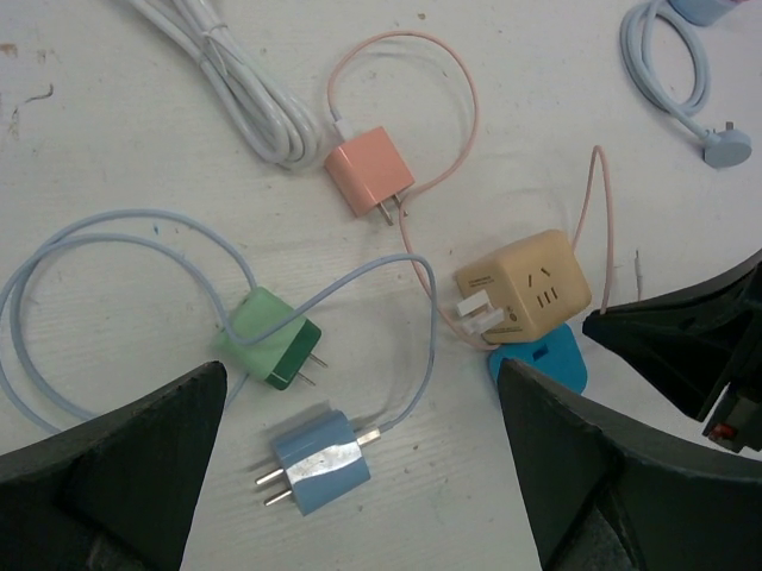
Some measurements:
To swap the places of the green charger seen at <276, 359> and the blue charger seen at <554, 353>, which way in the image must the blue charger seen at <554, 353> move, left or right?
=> Left.
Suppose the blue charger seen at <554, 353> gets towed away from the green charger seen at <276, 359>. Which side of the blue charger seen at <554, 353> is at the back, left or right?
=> Left.
